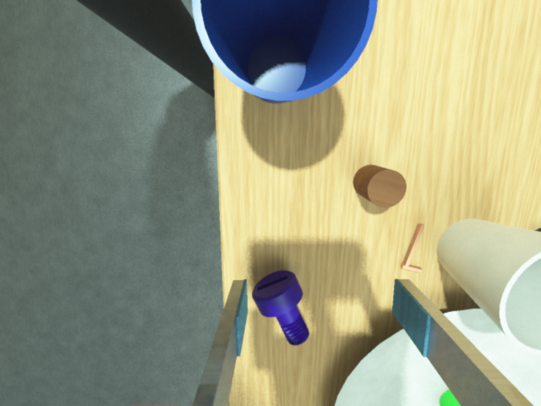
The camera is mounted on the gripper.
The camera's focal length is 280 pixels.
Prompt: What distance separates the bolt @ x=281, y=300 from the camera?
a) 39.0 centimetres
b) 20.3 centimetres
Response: b

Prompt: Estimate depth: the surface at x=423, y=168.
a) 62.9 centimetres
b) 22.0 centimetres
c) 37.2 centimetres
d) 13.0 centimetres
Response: b

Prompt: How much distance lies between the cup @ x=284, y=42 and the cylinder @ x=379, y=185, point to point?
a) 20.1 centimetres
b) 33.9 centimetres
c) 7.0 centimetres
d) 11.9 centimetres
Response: d

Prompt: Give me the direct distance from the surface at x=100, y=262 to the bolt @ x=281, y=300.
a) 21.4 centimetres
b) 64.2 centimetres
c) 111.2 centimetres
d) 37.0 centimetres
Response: c

